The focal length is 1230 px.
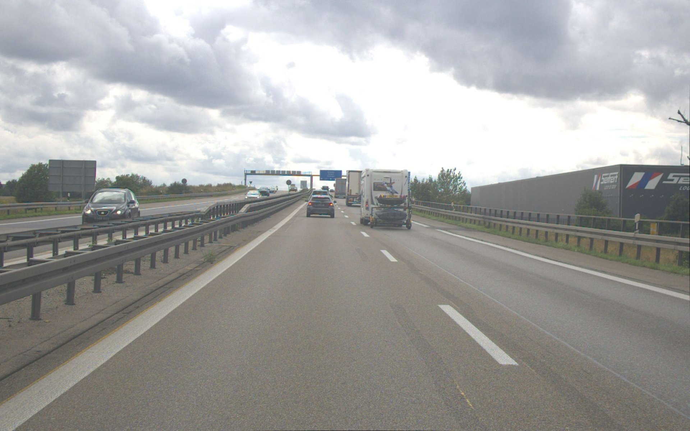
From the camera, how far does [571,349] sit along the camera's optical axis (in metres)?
12.2

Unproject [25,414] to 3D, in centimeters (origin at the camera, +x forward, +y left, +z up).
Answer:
(846, 218, -139)

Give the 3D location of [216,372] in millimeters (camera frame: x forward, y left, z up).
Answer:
(10425, 1070, -1354)

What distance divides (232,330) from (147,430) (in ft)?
19.2

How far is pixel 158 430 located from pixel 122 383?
6.69 feet

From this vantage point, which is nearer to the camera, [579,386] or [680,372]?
[579,386]

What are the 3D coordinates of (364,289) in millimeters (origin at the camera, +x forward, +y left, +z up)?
(19814, -354, -1252)

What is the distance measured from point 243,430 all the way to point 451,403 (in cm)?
178

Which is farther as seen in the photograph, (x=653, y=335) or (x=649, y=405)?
(x=653, y=335)

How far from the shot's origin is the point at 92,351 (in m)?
11.7

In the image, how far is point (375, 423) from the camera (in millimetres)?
8252

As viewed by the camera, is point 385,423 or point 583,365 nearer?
point 385,423

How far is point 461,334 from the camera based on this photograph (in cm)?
1359

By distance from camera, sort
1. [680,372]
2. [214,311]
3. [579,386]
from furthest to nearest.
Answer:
[214,311] > [680,372] > [579,386]

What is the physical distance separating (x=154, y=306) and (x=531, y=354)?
6.19 meters

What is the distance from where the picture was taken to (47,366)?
11.0 m

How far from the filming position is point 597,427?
26.8ft

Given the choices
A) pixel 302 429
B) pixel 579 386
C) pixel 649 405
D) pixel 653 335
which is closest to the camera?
pixel 302 429

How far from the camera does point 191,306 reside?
1650 centimetres

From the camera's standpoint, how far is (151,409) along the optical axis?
8657 mm

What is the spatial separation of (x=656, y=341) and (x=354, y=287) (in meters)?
7.72

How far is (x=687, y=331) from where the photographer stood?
14239mm

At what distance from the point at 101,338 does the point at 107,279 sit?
541 centimetres
